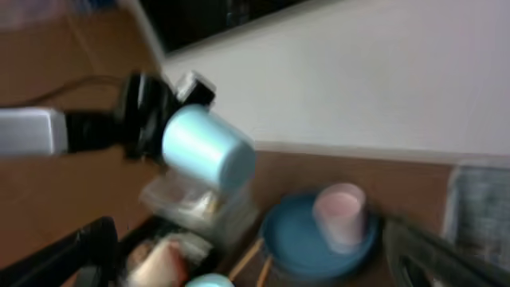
Query: What's the distance between the gripper's fingertips and the cup at pixel (208, 151), in centimetres? No need to be exact. Reply in plain English.
Result: Close to 18 cm.
